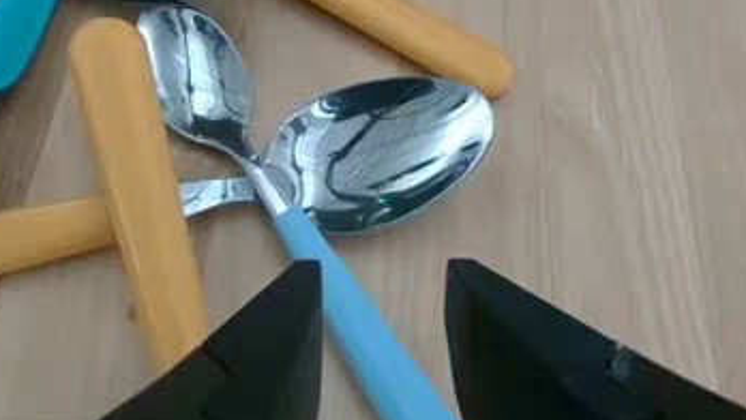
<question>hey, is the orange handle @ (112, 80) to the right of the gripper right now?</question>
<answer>No</answer>
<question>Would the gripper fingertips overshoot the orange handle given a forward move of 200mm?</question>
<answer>Yes</answer>
